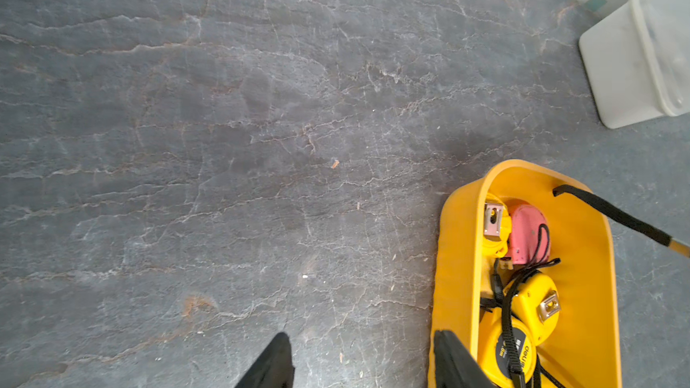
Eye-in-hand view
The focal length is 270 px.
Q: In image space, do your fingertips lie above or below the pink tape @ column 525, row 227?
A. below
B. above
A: A.
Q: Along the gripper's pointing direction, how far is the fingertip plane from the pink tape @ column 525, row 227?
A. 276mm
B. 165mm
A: B.
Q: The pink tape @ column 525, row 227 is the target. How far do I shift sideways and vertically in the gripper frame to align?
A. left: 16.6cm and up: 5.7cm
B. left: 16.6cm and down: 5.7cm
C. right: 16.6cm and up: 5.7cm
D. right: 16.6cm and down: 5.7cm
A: D.
